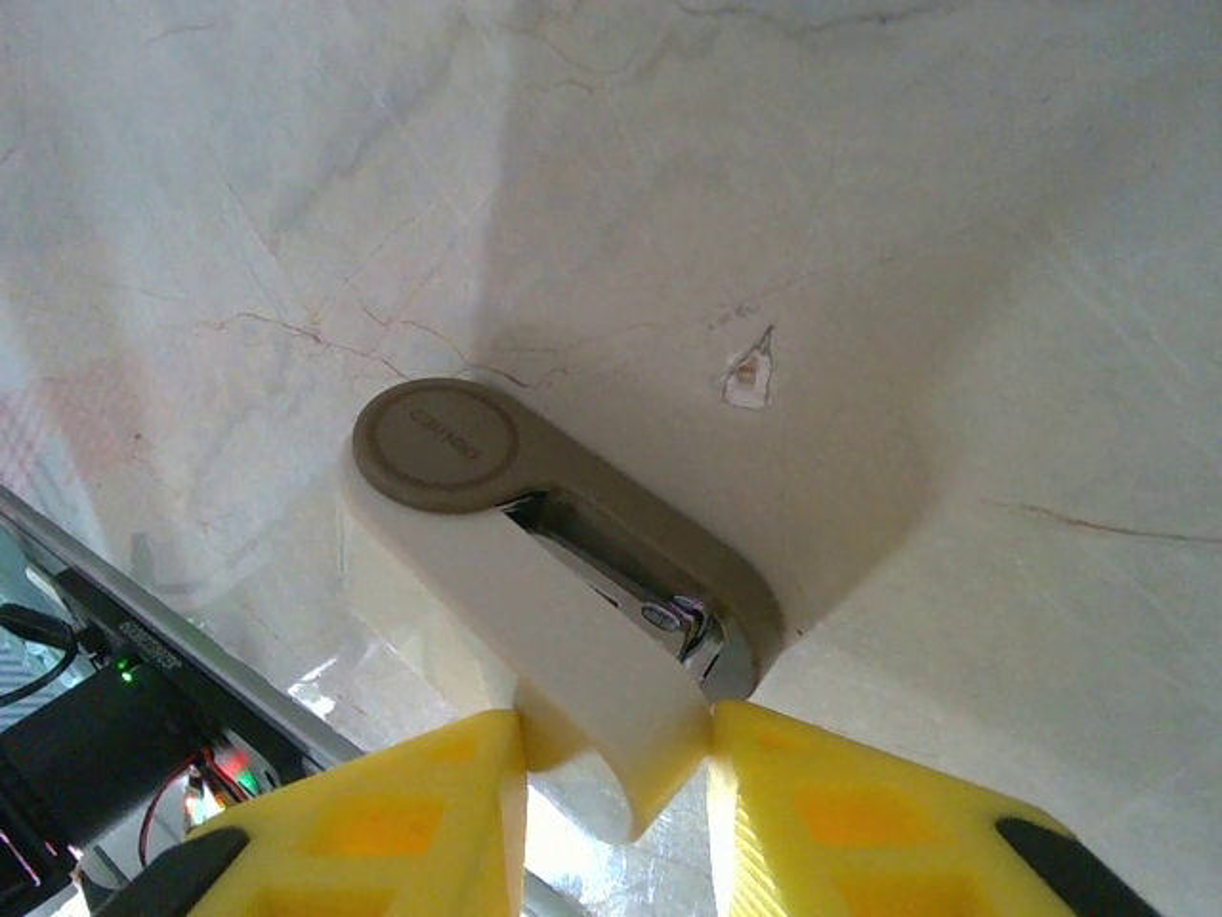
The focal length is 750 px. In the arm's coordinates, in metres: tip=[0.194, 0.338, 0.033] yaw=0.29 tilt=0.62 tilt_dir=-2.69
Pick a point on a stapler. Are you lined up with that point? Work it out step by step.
Stapler: pixel (554, 593)
Where the gripper would land, going straight down: (614, 744)
Offset right in the image ~ -0.011 m
Offset up in the image ~ 0.016 m
Image right, in the arm's axes = (cos(yaw), sin(yaw)) = (cos(0.29), sin(0.29)) = (0.958, 0.286)
Image up, in the arm's axes = (-sin(yaw), cos(yaw)) = (-0.286, 0.958)
Move = offset right * image right + offset up * image up = -0.011 * (0.958, 0.286) + 0.016 * (-0.286, 0.958) = (-0.015, 0.012) m
New position = tip + move = (0.194, 0.338) + (-0.015, 0.012) = (0.179, 0.350) m
Distance to move = sqrt((-0.015)**2 + 0.012**2) = 0.019 m
Lined up (within 0.02 m)? 0.019 < 0.02, so yes
